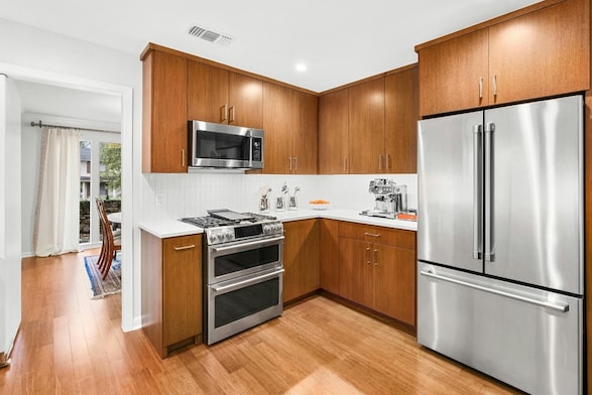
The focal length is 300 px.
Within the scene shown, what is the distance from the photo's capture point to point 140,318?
8.99 feet

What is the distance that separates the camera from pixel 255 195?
355 centimetres

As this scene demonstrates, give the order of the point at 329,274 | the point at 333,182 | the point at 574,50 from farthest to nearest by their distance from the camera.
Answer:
the point at 333,182 → the point at 329,274 → the point at 574,50

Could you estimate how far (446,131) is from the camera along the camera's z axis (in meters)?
2.14

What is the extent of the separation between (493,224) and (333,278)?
1.73 meters

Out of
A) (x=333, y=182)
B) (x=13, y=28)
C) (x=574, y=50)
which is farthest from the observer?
(x=333, y=182)

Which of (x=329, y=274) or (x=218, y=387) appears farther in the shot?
(x=329, y=274)

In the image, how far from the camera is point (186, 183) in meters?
3.00

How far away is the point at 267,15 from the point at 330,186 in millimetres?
2430

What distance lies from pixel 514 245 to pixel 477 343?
73 centimetres

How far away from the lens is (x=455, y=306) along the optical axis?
2146mm

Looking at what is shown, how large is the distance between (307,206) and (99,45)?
2775 mm

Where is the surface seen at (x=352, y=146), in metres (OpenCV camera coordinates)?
(0.66, -0.59, 3.46)

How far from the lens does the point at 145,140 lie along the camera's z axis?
2596 mm

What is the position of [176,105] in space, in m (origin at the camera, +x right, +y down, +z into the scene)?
(-1.03, -0.80, 2.57)

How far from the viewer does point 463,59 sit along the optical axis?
6.87ft

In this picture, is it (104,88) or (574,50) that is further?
(104,88)

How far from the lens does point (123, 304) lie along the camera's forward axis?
268 cm

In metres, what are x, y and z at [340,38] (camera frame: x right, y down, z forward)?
(0.35, -1.26, 2.34)

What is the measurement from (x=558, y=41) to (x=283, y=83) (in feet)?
7.90

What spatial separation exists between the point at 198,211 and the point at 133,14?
1.76 meters

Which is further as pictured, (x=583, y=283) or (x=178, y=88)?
(x=178, y=88)

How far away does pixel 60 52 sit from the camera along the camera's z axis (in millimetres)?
2278
